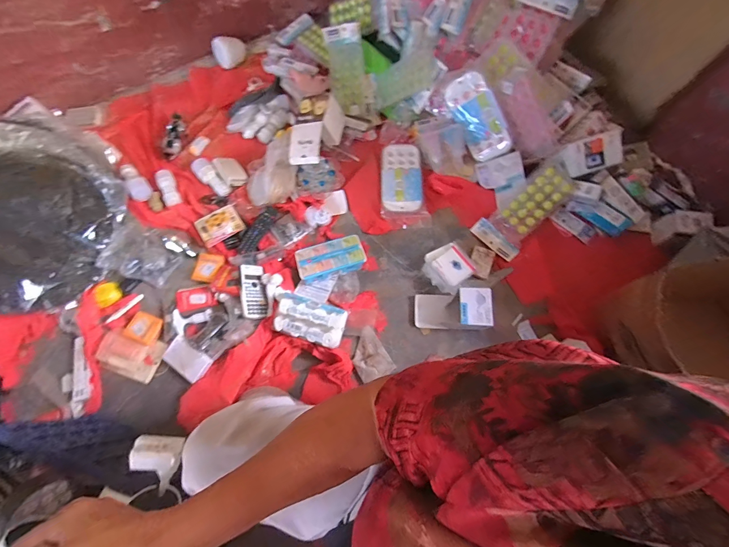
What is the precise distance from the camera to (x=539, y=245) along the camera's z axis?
38.47 inches

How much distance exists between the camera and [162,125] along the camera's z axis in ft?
3.855

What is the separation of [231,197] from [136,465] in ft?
2.502

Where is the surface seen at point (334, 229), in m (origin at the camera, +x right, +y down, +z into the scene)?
(-0.094, -0.136, 1.021)

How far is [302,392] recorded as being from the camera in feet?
2.868

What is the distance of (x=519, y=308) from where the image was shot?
938 millimetres

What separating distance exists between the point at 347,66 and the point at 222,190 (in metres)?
0.616

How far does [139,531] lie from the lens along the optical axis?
9.22 inches

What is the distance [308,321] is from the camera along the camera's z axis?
2.782 feet

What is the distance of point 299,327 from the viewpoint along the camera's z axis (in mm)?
849

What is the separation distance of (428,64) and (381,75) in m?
0.221

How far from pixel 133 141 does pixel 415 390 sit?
1.354 m

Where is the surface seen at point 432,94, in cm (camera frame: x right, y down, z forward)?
(20.6, -54.1, 99.3)

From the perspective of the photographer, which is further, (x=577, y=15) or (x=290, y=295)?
(x=577, y=15)

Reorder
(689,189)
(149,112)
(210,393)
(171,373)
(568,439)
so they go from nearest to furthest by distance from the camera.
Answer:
(568,439) < (210,393) < (171,373) < (689,189) < (149,112)

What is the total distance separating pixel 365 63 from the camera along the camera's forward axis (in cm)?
118.0

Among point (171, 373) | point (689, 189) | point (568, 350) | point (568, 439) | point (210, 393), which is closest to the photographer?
point (568, 439)

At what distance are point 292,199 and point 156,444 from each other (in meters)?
0.722

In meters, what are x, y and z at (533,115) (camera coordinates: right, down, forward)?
(0.455, -0.426, 0.886)

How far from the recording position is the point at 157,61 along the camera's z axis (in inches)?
45.87

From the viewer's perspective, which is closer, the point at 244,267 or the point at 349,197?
the point at 244,267

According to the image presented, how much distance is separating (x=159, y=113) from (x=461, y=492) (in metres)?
1.460

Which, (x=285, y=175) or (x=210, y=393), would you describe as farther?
(x=285, y=175)
